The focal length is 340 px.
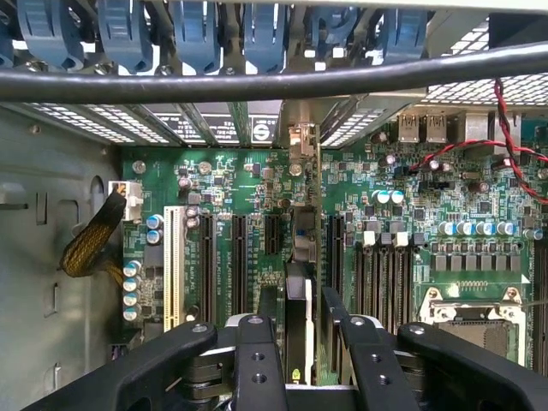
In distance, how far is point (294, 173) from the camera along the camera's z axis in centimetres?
21.9

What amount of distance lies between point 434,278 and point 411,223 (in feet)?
0.133

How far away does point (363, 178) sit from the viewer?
221mm

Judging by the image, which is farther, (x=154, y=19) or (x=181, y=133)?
(x=181, y=133)

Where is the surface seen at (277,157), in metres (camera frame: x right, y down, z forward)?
(0.003, -0.034, 0.219)

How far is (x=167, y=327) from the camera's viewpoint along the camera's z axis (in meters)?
0.203

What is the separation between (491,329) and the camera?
22.4cm

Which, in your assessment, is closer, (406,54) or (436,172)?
(406,54)

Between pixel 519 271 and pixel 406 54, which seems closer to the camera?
pixel 406 54

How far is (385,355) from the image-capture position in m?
0.087

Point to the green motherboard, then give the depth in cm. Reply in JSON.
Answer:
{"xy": [394, 181], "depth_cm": 22.2}

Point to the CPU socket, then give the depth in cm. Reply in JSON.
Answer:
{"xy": [471, 312], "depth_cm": 22.4}

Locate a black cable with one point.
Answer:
(256, 81)

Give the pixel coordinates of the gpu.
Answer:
(298, 248)

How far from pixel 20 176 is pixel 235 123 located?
0.092 meters

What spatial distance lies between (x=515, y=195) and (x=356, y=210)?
0.363 feet

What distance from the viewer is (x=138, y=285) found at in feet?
0.695

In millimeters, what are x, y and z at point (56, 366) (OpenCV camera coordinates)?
(-103, 75, 158)

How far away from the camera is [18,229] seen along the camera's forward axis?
133 mm

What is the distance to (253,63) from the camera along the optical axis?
0.328ft

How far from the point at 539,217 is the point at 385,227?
0.352 feet
